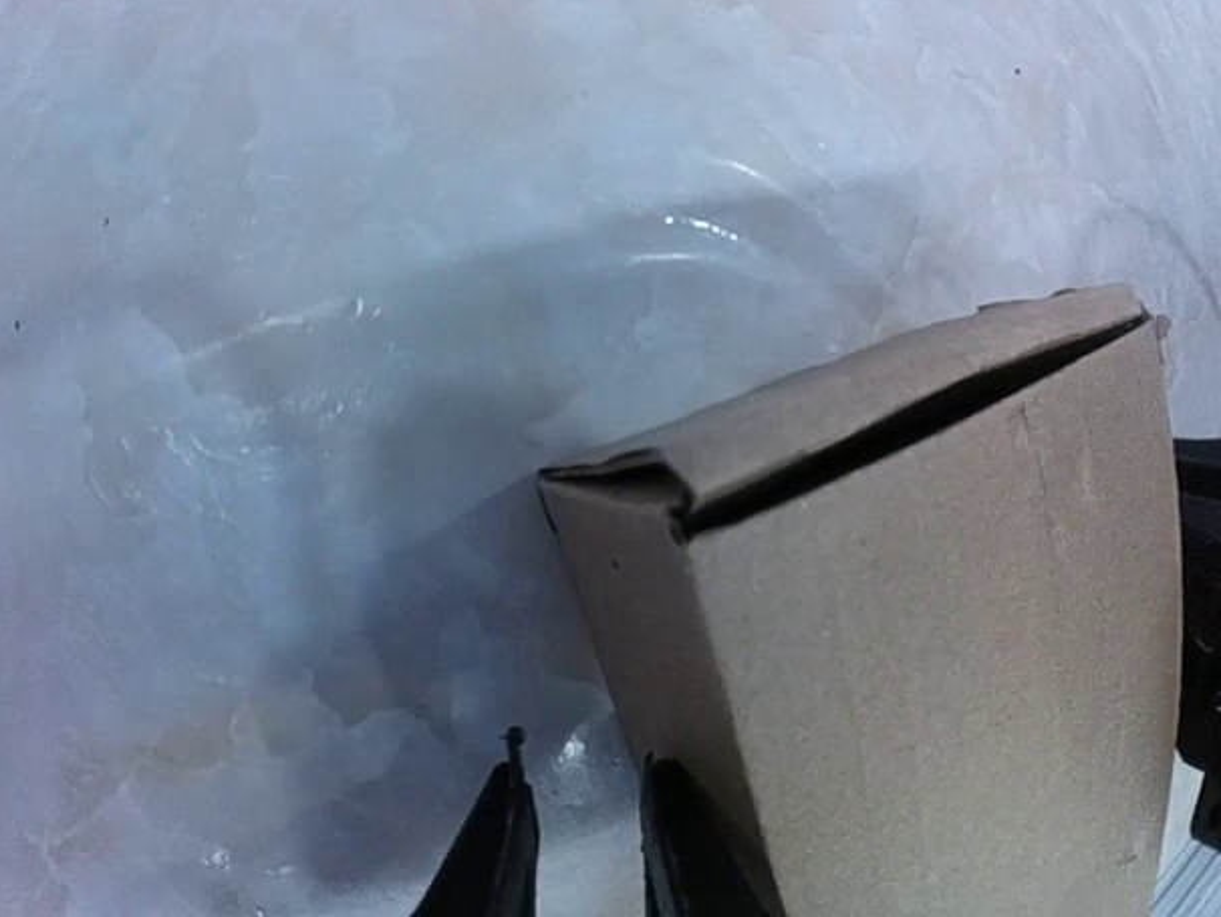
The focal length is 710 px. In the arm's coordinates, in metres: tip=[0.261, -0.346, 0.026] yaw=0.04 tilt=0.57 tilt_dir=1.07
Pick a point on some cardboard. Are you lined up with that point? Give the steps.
Cardboard: at (879, 585)
Spot straight below the gripper: (549, 738)
Error right in the picture ≈ 0.022 m
Error up in the picture ≈ 0.033 m
Picture right, in the arm's axes = (cos(yaw), sin(yaw)) = (cos(0.04), sin(0.04)) = (0.999, 0.040)
Picture up, in the arm's axes = (-sin(yaw), cos(yaw)) = (-0.040, 0.999)
Move = error right × picture right + error up × picture up = 0.022 × (0.999, 0.040) + 0.033 × (-0.040, 0.999) = (0.021, 0.034) m
Target = tip + move = (0.261, -0.346) + (0.021, 0.034) = (0.282, -0.312) m
Length of the move = √(0.021² + 0.034²) = 0.040 m
Lined up (within 0.02 m)? 0.040 ≥ 0.02, so no
